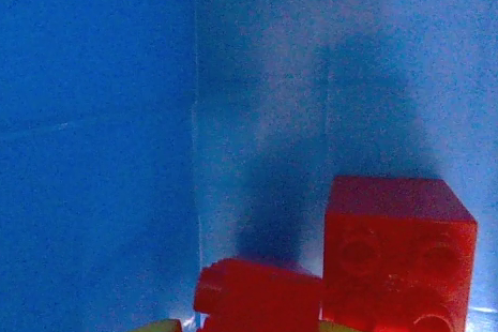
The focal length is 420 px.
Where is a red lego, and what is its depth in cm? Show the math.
Pixel: (400, 235)
Edges: (324, 251), (471, 268)
Size in the image = sqrt((471 - 324)^2 + (268 - 251)^2) = 148 px
True size ≈ 3.1 cm
Depth = focal length * true size / size in the image = 420 * 3.1 / 148 = 8.8 cm
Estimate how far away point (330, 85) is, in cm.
12.3
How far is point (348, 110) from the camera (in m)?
0.124
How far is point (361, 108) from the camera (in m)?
0.123
